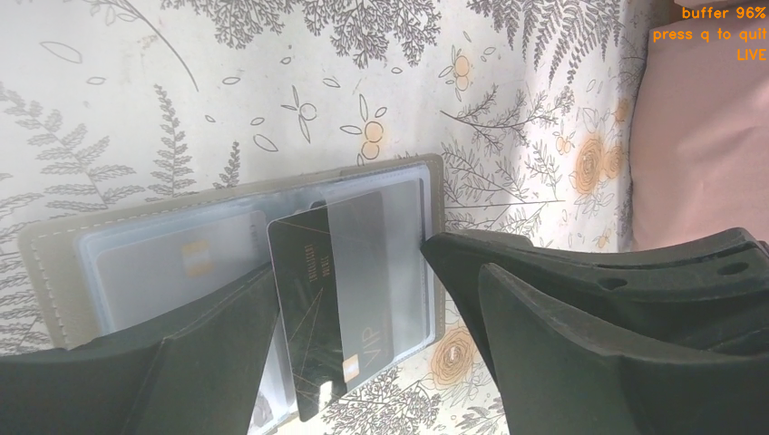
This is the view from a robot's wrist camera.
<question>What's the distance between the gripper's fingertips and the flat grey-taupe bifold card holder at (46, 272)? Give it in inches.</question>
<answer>Estimated at 4.1 inches.</answer>
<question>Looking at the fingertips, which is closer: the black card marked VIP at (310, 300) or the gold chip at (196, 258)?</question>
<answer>The black card marked VIP is closer.</answer>
